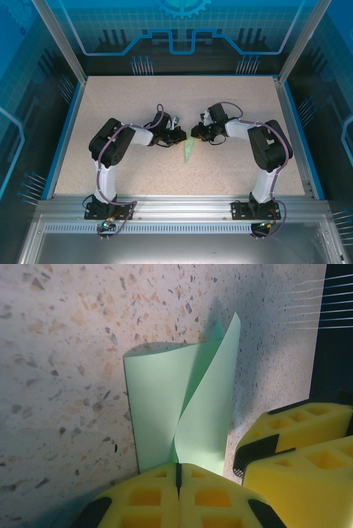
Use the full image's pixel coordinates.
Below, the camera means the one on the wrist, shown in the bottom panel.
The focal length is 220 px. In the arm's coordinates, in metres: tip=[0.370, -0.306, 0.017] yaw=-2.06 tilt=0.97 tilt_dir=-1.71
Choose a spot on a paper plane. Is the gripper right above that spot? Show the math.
Paper plane: at (185, 412)
Going straight down, the gripper lands at: (166, 468)
Error right in the image ≈ 0.011 m
Error up in the image ≈ 0.024 m
Image right, in the arm's axes = (cos(yaw), sin(yaw)) = (cos(-2.06), sin(-2.06)) = (-0.470, -0.883)
Image up, in the arm's axes = (-sin(yaw), cos(yaw)) = (0.883, -0.470)
Move = error right · image right + error up · image up = 0.011 · (-0.470, -0.883) + 0.024 · (0.883, -0.470) = (0.016, -0.021) m
New position = tip + move = (0.370, -0.306) + (0.016, -0.021) = (0.386, -0.327) m
Distance to move = √(0.016² + (-0.021)²) = 0.026 m
Lined up (within 0.02 m)? 0.026 ≥ 0.02, so no
